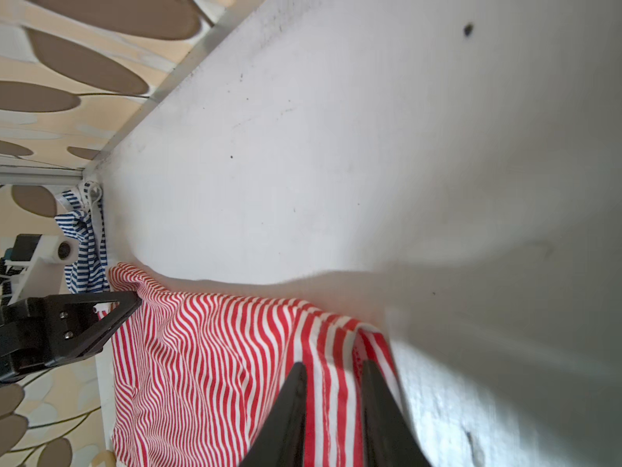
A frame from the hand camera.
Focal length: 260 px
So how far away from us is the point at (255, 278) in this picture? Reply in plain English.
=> From the viewpoint of this photo, the point at (255, 278) is 166 millimetres away.
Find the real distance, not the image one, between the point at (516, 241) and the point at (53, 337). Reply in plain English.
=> The straight-line distance between the point at (516, 241) and the point at (53, 337) is 438 millimetres.
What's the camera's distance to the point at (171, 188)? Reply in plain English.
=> The distance between the camera and the point at (171, 188) comes out to 249 millimetres.
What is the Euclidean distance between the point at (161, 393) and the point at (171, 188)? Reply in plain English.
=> The vector from the point at (161, 393) to the point at (171, 188) has a length of 233 millimetres.
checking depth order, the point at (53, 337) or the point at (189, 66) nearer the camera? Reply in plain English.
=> Of the point at (53, 337) and the point at (189, 66), the camera is closer to the point at (189, 66).
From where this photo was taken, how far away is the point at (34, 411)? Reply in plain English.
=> The point at (34, 411) lies at roughly 650 millimetres from the camera.
